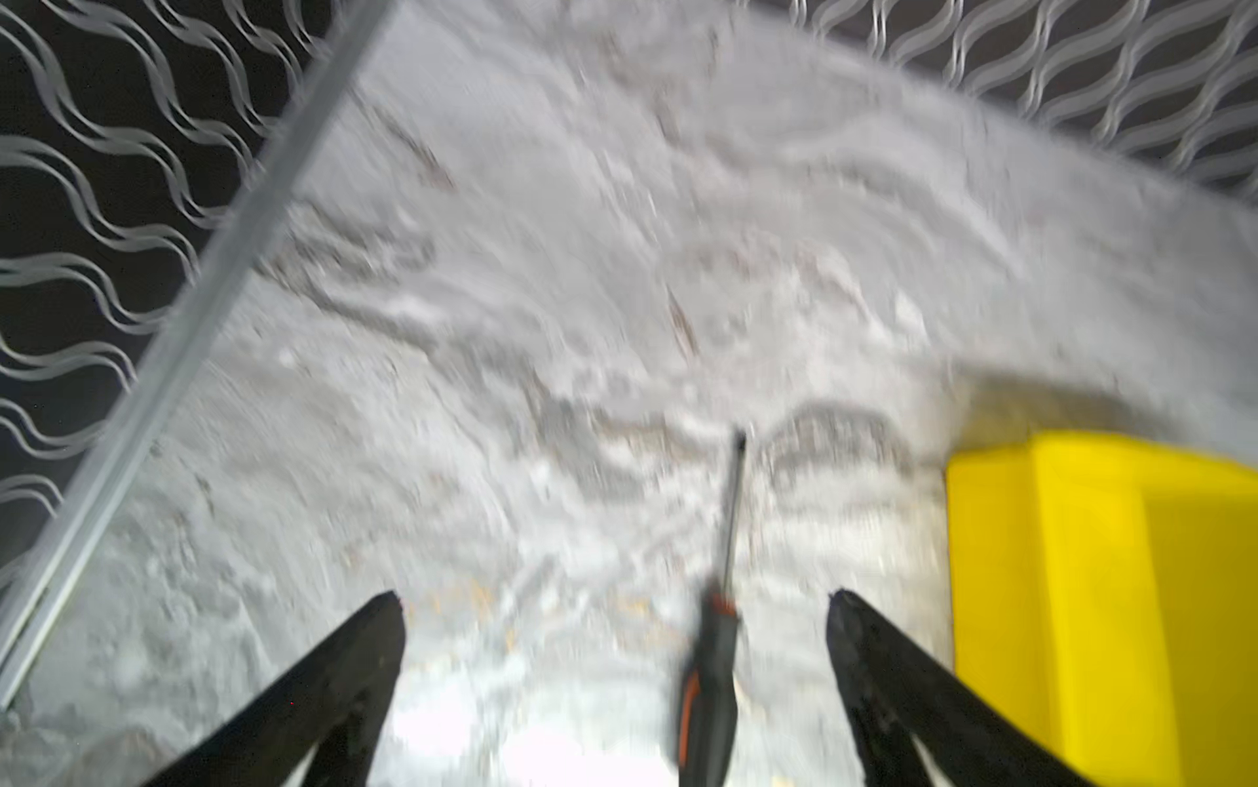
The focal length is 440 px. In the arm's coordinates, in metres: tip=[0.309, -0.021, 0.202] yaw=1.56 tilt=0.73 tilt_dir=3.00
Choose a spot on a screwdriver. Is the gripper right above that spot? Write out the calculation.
Screwdriver: at (709, 706)
Going straight down, the gripper lands at: (582, 549)
Error right in the picture ≈ 0.075 m
Error up in the picture ≈ -0.081 m
Picture right, in the arm's axes = (cos(yaw), sin(yaw)) = (cos(1.56), sin(1.56)) = (0.011, 1.000)
Picture up, in the arm's axes = (-sin(yaw), cos(yaw)) = (-1.000, 0.011)
Move = error right × picture right + error up × picture up = 0.075 × (0.011, 1.000) + (-0.081) × (-1.000, 0.011) = (0.082, 0.074) m
Target = tip + move = (0.309, -0.021) + (0.082, 0.074) = (0.391, 0.053) m
Length of the move = √(0.082² + 0.074²) = 0.110 m
Lined up (within 0.02 m)? 0.110 ≥ 0.02, so no
